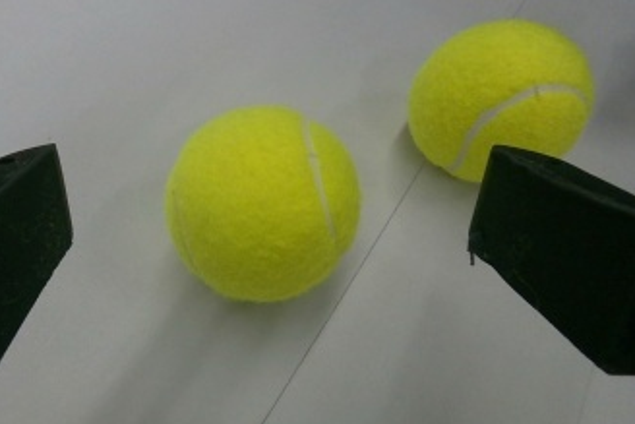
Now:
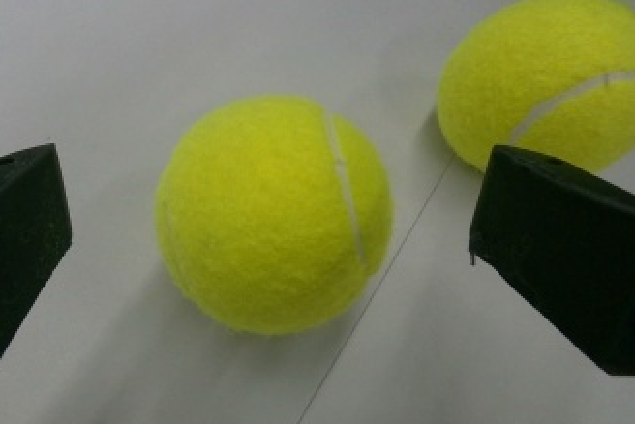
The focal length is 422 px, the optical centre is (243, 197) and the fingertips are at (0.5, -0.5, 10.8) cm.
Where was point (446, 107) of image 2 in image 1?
[413, 116]
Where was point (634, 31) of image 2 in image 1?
[558, 52]
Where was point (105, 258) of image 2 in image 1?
[122, 247]
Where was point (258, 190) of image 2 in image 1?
[247, 176]
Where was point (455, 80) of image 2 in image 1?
[420, 93]
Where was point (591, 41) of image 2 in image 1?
[523, 60]
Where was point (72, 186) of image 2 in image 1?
[93, 187]
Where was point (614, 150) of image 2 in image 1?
[550, 149]
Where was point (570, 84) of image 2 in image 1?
[507, 94]
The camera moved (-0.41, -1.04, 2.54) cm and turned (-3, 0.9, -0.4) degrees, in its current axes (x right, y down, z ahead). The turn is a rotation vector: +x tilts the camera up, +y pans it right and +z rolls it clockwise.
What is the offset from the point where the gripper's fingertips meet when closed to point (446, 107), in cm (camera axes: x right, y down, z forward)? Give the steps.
Match in image 1: (413, 116)
Lens distortion: small
Without the rotation = (413, 116) rotated by (3, -0.9, 0.4) degrees = (408, 95)
Shift in x = 408 - 446 = -38 px
Pixels from centre = 408 - 243 = 165 px
Depth = (focal length × move right - pixels from centre × move ahead) / shift = (422 × (-0.41) - 165 × 2.54) / (-38) = (-173.02 - 419.1) / (-38) = -592.12 / (-38) = 15.6 cm
Right of the camera = (x - centre x) × depth / focal length = (446 - 243) × 15.6 / 422 = 7.5 cm
Down from the camera = (y - centre y) × depth / focal length = (107 - 197) × 15.6 / 422 = -3.3 cm
Offset = (right, down, depth) - fingertips = (7.5, -3.3, 15.6) - (0.5, -0.5, 10.8) = (7.0, -2.8, 4.8) cm
Between the fingers? no
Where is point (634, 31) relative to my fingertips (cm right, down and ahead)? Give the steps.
Match in image 1: (558, 52)
Lens distortion: small
Without the rotation = (558, 52) rotated by (3, -0.9, 0.4) degrees = (555, 31)
Shift in x = 555 - 634 = -79 px
Pixels from centre = 555 - 243 = 312 px
Depth = (focal length × move right - pixels from centre × move ahead) / shift = (422 × (-0.41) - 312 × 2.54) / (-79) = (-173.02 - 792.48) / (-79) = -965.5 / (-79) = 12.2 cm
Right of the camera = (x - centre x) × depth / focal length = (634 - 243) × 12.2 / 422 = 11.3 cm
Down from the camera = (y - centre y) × depth / focal length = (31 - 197) × 12.2 / 422 = -4.8 cm
Offset = (right, down, depth) - fingertips = (11.3, -4.8, 12.2) - (0.5, -0.5, 10.8) = (10.8, -4.3, 1.4) cm
Between the fingers? no
